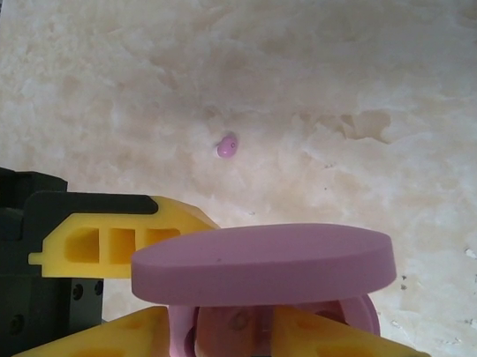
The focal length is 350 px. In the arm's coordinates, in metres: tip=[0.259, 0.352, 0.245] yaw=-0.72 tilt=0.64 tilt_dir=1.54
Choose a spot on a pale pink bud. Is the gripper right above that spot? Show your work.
Pale pink bud: at (220, 337)
Where the gripper would land: (220, 323)
Offset right in the image ≈ 0.001 m
Offset up in the image ≈ -0.002 m
Image right, in the arm's axes = (cos(yaw), sin(yaw)) = (cos(-0.72), sin(-0.72)) = (0.752, -0.659)
Image up, in the arm's axes = (-sin(yaw), cos(yaw)) = (0.659, 0.752)
Move = offset right × image right + offset up × image up = 0.001 × (0.752, -0.659) + (-0.002) × (0.659, 0.752) = (-0.001, -0.002) m
New position = tip + move = (0.259, 0.352) + (-0.001, -0.002) = (0.258, 0.350) m
Length of the move = √((-0.001)² + (-0.002)²) = 0.002 m
Lined up (within 0.02 m)? 0.002 < 0.02, so yes
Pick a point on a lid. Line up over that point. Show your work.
Lid: at (262, 263)
Where the gripper would land: (220, 323)
Offset right in the image ≈ 0.019 m
Offset up in the image ≈ 0.022 m
Image right, in the arm's axes = (cos(yaw), sin(yaw)) = (cos(-0.72), sin(-0.72)) = (0.752, -0.659)
Image up, in the arm's axes = (-sin(yaw), cos(yaw)) = (0.659, 0.752)
Move = offset right × image right + offset up × image up = 0.019 × (0.752, -0.659) + 0.022 × (0.659, 0.752) = (0.029, 0.004) m
New position = tip + move = (0.259, 0.352) + (0.029, 0.004) = (0.288, 0.356) m
Length of the move = √(0.029² + 0.004²) = 0.029 m
Lined up already (within 0.02 m)? 0.029 ≥ 0.02, so no
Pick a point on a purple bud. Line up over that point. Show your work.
Purple bud: at (227, 145)
Where the gripper would land: (220, 323)
Offset right in the image ≈ -0.095 m (measured in the arm's xy plane; from this camera angle, the point appears right of the landing spot)
Offset up in the image ≈ 0.087 m
Image right, in the arm's axes = (cos(yaw), sin(yaw)) = (cos(-0.72), sin(-0.72)) = (0.752, -0.659)
Image up, in the arm's axes = (-sin(yaw), cos(yaw)) = (0.659, 0.752)
Move = offset right × image right + offset up × image up = -0.095 × (0.752, -0.659) + 0.087 × (0.659, 0.752) = (-0.014, 0.128) m
New position = tip + move = (0.259, 0.352) + (-0.014, 0.128) = (0.245, 0.480) m
Length of the move = √((-0.014)² + 0.128²) = 0.129 m
Lined up already (within 0.02 m)? 0.129 ≥ 0.02, so no
